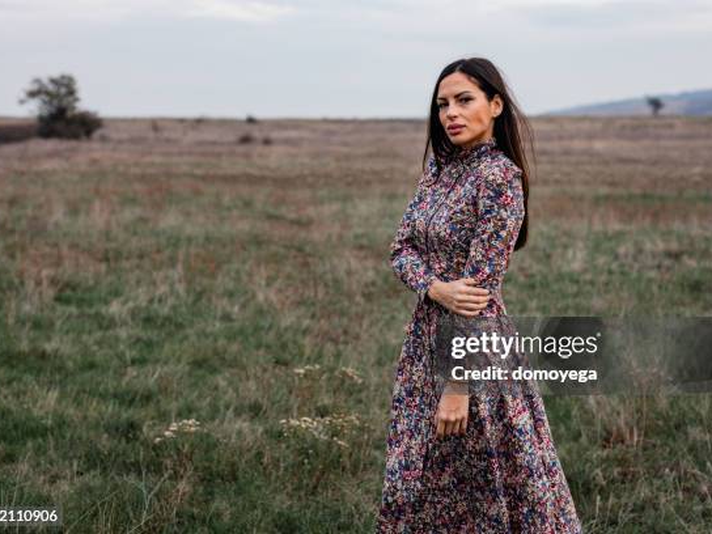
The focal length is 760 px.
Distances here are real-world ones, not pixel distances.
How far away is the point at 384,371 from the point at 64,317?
326cm

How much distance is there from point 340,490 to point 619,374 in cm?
256

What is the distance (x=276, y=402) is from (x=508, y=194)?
10.9 feet

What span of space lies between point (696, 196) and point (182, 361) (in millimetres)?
17295

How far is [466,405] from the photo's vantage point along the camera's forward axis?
8.13ft

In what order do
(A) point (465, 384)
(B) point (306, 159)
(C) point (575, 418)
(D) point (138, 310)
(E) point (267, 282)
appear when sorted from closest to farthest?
(A) point (465, 384) < (C) point (575, 418) < (D) point (138, 310) < (E) point (267, 282) < (B) point (306, 159)

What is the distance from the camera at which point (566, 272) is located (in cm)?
1035

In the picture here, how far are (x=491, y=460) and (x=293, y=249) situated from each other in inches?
376

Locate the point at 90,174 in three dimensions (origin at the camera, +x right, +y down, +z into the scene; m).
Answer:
(-7.70, -2.68, 22.22)

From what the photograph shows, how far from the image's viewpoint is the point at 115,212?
576 inches

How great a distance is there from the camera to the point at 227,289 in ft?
29.2

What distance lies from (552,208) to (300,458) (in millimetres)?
13894

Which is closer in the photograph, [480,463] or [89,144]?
[480,463]

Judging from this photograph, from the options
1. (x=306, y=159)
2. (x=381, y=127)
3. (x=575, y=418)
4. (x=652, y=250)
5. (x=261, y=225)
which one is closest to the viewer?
(x=575, y=418)

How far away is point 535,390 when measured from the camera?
2.64 m

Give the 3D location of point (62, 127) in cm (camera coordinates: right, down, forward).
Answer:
(-1777, -843, 4625)

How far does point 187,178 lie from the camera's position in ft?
73.7

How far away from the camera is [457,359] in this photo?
8.15 ft

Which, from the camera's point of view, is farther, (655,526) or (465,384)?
(655,526)

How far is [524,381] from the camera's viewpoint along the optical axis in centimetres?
261

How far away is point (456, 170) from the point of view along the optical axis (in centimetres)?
269

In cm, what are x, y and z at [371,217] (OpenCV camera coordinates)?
(31, -100, 1547)

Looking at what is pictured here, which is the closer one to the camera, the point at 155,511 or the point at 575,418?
the point at 155,511
